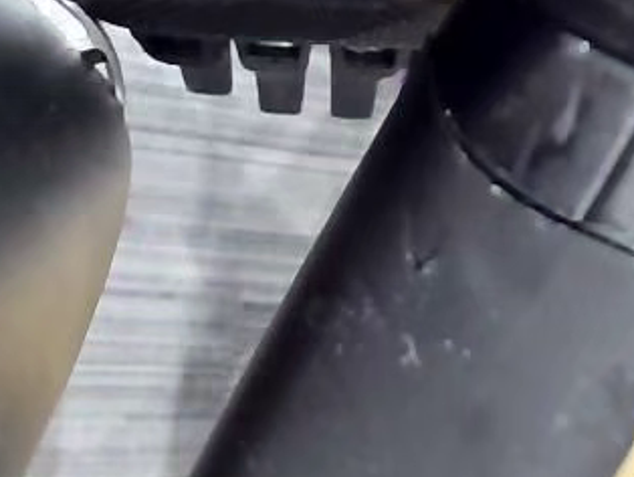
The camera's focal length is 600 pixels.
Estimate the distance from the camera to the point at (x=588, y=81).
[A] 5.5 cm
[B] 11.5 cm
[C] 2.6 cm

A

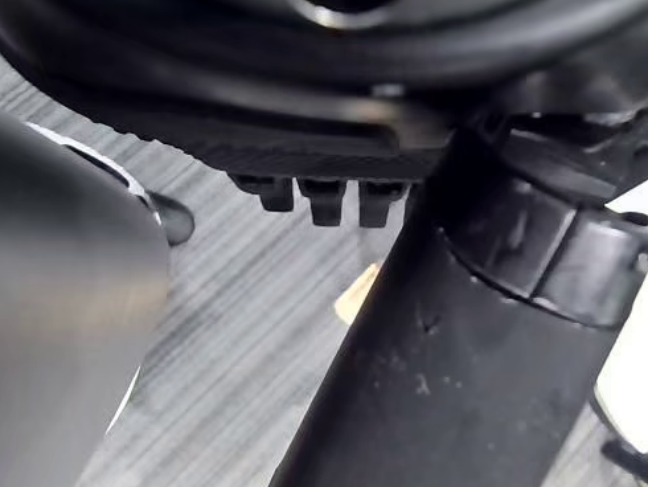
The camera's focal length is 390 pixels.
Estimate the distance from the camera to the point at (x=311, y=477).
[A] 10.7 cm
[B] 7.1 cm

B

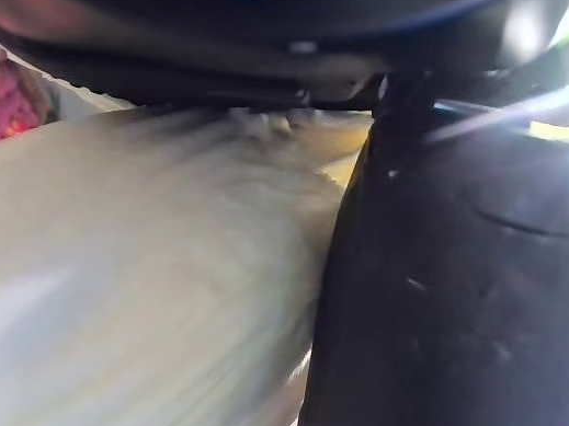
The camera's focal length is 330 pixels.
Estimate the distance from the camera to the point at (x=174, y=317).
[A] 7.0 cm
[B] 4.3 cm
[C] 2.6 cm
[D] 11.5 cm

A

